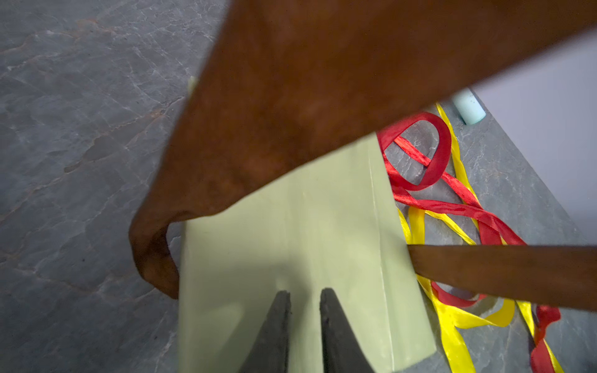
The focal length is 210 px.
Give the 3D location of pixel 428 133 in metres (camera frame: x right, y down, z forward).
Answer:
(0.175, -0.064, 0.287)

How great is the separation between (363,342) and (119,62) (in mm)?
266

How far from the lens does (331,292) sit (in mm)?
89

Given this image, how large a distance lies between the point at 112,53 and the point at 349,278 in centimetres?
25.3

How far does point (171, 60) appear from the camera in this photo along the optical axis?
197 mm

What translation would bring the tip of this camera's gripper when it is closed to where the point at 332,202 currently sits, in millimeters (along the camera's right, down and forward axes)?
(18, -40, 27)

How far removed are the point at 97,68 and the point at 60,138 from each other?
6.4 centimetres

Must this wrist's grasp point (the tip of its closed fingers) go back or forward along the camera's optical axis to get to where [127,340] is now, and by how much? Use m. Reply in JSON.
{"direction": "forward", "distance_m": 0.032}

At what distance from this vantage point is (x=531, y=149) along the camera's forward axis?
352 millimetres

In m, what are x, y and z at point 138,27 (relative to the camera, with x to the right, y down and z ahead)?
(-0.153, -0.137, 0.197)

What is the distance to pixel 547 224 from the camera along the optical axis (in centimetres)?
31.4

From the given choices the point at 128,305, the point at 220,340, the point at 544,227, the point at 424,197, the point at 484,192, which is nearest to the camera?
the point at 220,340

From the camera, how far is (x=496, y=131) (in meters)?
0.355

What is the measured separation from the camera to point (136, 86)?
17.8cm

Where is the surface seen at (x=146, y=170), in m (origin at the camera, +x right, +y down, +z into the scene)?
(-0.118, -0.010, 0.161)

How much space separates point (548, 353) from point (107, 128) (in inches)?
18.59

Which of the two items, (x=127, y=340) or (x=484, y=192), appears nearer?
(x=127, y=340)

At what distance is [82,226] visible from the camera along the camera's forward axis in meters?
0.138

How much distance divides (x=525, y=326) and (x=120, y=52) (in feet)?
1.594

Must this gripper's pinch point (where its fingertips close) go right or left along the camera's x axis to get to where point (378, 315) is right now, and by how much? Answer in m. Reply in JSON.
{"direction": "right", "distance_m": 0.041}

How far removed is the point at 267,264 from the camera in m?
0.101

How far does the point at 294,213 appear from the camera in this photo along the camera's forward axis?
0.368ft

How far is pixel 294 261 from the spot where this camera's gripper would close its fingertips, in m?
0.017

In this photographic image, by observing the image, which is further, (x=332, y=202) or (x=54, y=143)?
(x=54, y=143)

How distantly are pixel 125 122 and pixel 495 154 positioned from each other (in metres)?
0.474

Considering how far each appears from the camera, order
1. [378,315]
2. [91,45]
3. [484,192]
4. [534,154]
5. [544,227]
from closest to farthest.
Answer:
[378,315] → [91,45] → [484,192] → [544,227] → [534,154]
